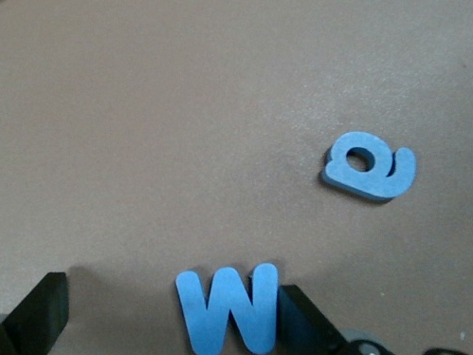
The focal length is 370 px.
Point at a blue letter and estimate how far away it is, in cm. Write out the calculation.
Location: (255, 317)
Edges: (184, 316), (276, 308)
Apparent size = sqrt((276 - 184)^2 + (316 - 308)^2) = 92 px
True size ≈ 3.5 cm
Distance = focal length * true size / apparent size = 370 * 3.5 / 92 = 14.1 cm
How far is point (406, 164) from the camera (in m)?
0.144
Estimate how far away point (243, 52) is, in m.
0.170
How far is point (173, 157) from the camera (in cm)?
16.0
